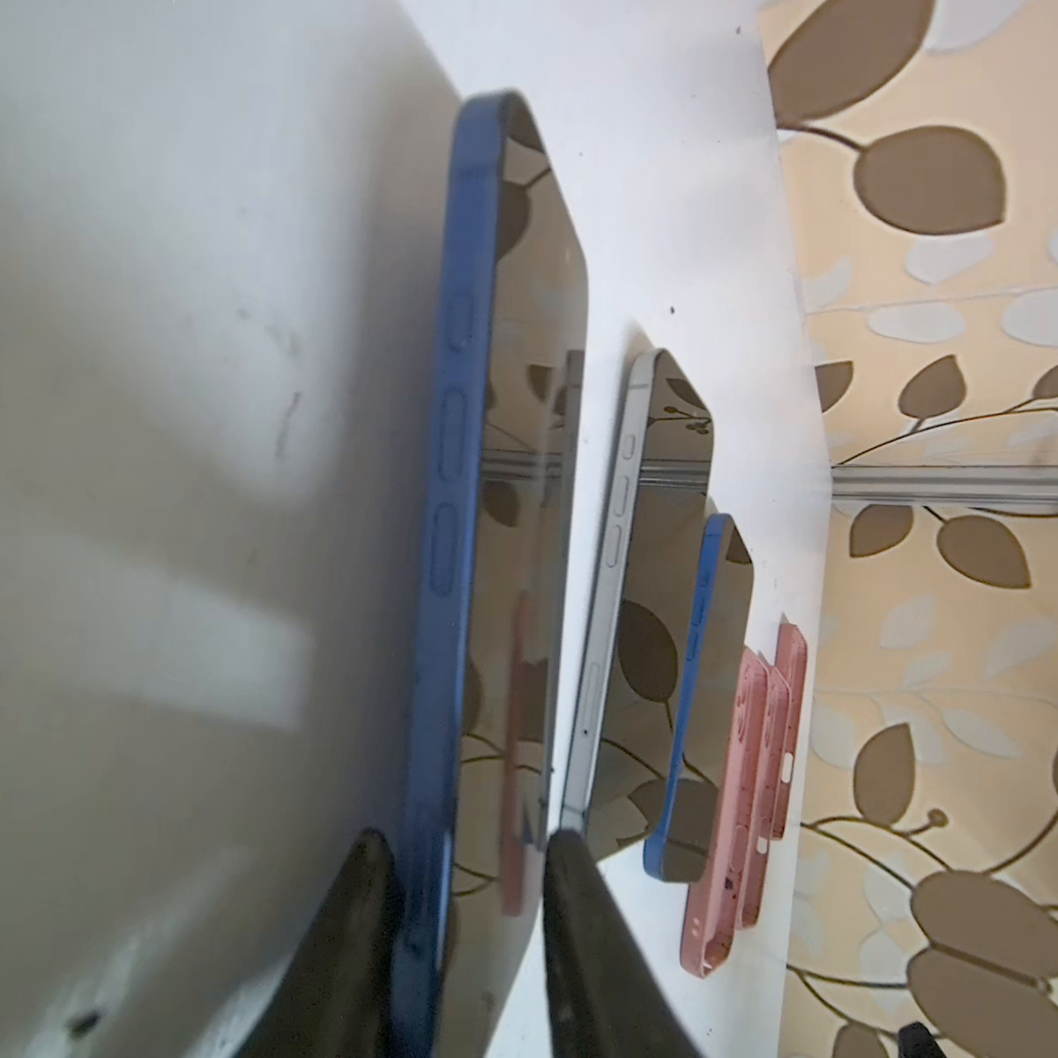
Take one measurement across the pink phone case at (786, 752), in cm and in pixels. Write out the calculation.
True size ≈ 16.5 cm
Opposite edges: (783, 836), (793, 624)
Size in the image = √((793 − 783)² + (836 − 624)²) = 212 px
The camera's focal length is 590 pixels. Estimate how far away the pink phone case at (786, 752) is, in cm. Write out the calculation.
Depth = focal length × true size / size in the image = 590 × 16.5 / 212 = 45.9 cm
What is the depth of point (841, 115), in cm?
37.3
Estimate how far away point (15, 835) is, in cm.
6.2
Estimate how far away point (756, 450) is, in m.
0.355
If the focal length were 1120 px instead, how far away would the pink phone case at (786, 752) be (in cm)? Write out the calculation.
Depth = focal length × true size / size in the image = 1120 × 16.5 / 212 = 87.2 cm
